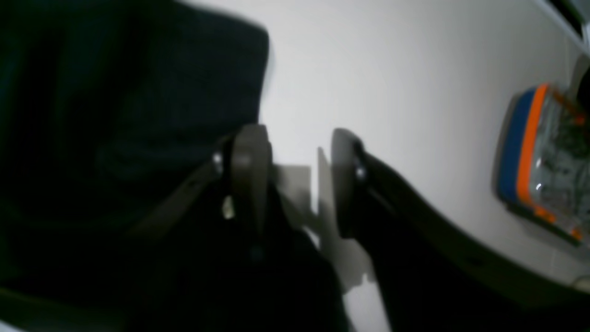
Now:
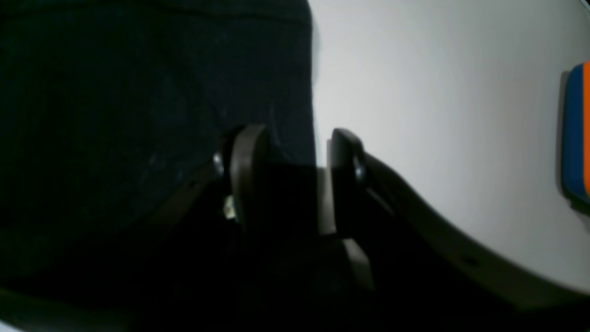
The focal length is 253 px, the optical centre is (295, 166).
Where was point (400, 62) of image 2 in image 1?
[371, 75]
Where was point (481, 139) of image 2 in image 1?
[434, 146]
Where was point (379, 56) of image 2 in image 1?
[353, 68]
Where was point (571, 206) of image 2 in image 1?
[507, 209]
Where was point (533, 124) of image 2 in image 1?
[480, 137]
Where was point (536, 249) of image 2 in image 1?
hidden
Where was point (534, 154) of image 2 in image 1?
[479, 162]
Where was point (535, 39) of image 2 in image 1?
[491, 65]
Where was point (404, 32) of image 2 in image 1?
[376, 49]
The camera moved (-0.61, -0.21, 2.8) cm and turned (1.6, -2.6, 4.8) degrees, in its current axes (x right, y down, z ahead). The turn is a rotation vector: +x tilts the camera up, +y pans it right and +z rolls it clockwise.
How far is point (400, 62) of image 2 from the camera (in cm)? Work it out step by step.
Match in image 1: (371, 75)
Lens distortion: small
Corrected for the turn = (371, 75) rotated by (-1.6, 2.6, -4.8) degrees = (375, 75)
Disparity in x = 375 - 400 = -25 px
Pixels from centre = 375 - 295 = 80 px
Depth = (focal length × move right - pixels from centre × move ahead) / disparity = (253 × (-0.61) - 80 × 2.8) / (-25) = (-154.33 - 224) / (-25) = -378.33 / (-25) = 15.1 cm
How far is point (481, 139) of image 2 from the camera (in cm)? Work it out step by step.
Match in image 1: (434, 146)
Lens distortion: small
Corrected for the turn = (434, 146) rotated by (-1.6, 2.6, -4.8) degrees = (447, 140)
Disparity in x = 447 - 481 = -34 px
Pixels from centre = 447 - 295 = 152 px
Depth = (focal length × move right - pixels from centre × move ahead) / disparity = (253 × (-0.61) - 152 × 2.8) / (-34) = (-154.33 - 425.6) / (-34) = -579.93 / (-34) = 17.1 cm
